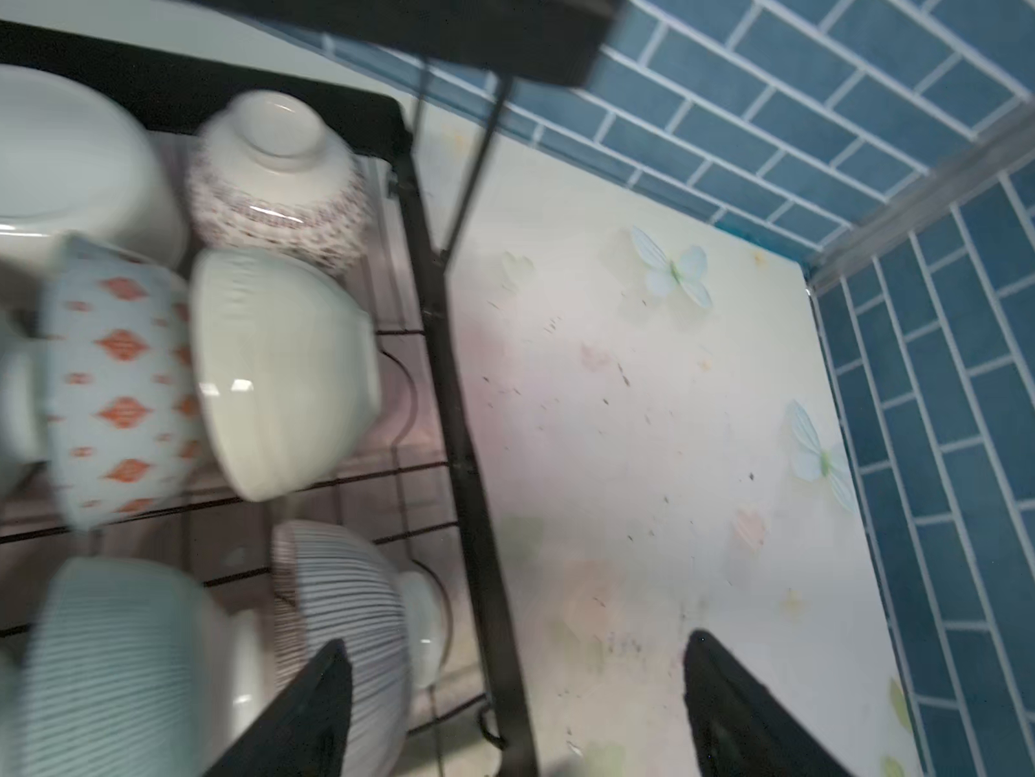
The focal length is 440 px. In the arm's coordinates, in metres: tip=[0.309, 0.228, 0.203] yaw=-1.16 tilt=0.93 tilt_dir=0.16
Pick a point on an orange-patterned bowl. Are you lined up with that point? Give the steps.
Orange-patterned bowl: pixel (124, 425)
Where the gripper would land if it went straight down: (430, 637)
Error right in the image: about -0.115 m
Error up in the image: about 0.066 m
Image right, in the arm's axes = (cos(yaw), sin(yaw)) = (cos(-1.16), sin(-1.16)) = (0.399, -0.917)
Image up, in the arm's axes = (-sin(yaw), cos(yaw)) = (0.917, 0.399)
Move = error right * image right + error up * image up = -0.115 * (0.399, -0.917) + 0.066 * (0.917, 0.399) = (0.015, 0.132) m
New position = tip + move = (0.309, 0.228) + (0.015, 0.132) = (0.324, 0.360) m
Length of the move = sqrt(0.015^2 + 0.132^2) = 0.133 m
Lined up (within 0.02 m)? 0.133 >= 0.02, so no
